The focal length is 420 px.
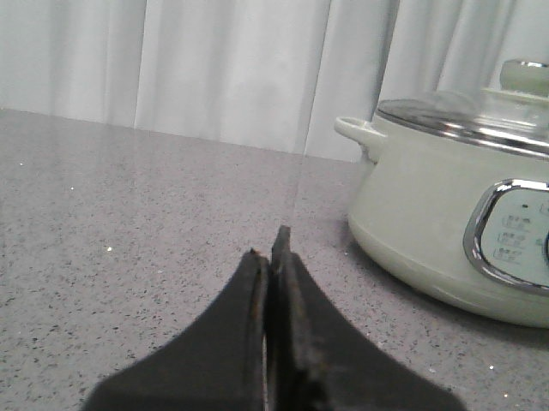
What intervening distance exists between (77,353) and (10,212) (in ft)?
0.698

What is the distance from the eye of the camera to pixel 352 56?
2.395ft

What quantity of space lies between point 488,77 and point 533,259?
57.9 cm

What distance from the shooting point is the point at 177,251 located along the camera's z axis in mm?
359

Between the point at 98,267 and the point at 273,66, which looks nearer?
the point at 98,267

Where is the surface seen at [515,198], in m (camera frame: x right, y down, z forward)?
(0.157, 0.008, 0.277)

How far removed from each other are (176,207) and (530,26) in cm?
66.6

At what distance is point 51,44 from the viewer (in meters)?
0.726

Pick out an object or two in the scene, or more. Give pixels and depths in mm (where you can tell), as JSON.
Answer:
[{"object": "pale knob", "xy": [525, 76], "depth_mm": 351}, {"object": "grey table", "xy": [129, 223], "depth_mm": 399}, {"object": "glass lid", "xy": [467, 116]}]

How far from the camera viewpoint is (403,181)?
0.330 m

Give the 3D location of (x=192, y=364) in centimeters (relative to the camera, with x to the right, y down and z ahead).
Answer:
(-1.2, 2.5, 6.0)

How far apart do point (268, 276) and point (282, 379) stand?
0.036 metres

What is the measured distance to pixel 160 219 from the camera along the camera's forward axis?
41.5 cm

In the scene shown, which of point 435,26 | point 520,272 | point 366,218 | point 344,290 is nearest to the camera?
point 520,272

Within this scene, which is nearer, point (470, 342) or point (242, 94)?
point (470, 342)

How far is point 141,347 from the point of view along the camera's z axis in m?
0.243

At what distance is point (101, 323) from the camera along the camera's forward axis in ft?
0.847

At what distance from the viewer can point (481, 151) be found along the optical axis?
0.287 meters
